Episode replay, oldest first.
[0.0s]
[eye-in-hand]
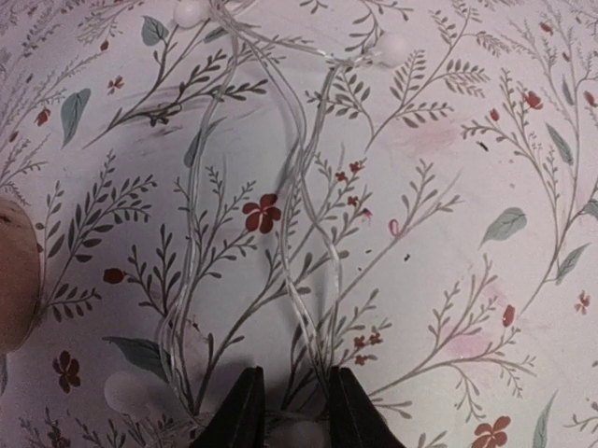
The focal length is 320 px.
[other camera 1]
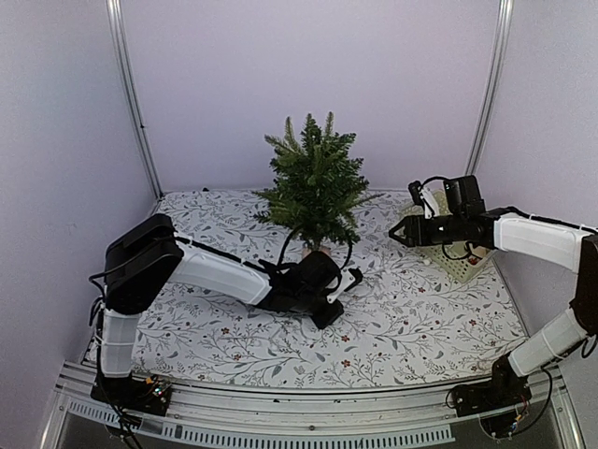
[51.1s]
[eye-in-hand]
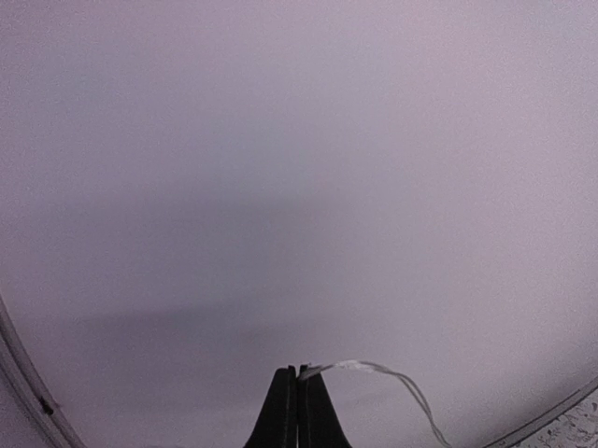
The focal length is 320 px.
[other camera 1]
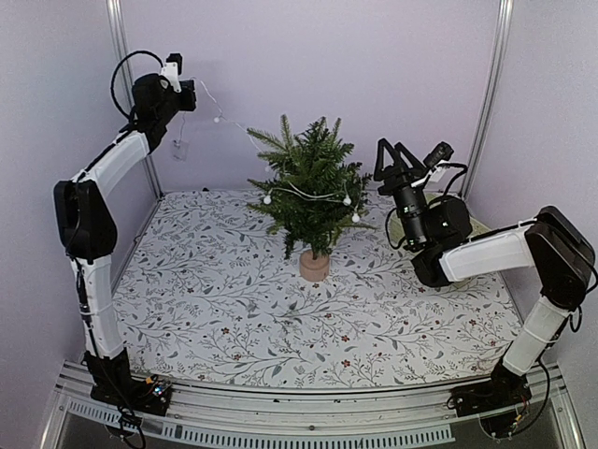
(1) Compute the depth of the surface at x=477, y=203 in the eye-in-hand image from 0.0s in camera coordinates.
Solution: 0.110 metres.
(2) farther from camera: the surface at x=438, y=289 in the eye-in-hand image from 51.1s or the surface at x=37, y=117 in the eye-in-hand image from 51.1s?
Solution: The surface at x=438, y=289 in the eye-in-hand image from 51.1s.
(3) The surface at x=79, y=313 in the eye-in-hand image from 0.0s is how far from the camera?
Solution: 0.103 metres.
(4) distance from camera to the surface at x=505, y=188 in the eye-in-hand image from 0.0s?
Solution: 0.111 metres.
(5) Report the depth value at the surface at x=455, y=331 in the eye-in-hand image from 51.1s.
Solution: 0.291 metres.
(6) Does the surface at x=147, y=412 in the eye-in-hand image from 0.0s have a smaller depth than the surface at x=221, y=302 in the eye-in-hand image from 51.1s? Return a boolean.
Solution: True
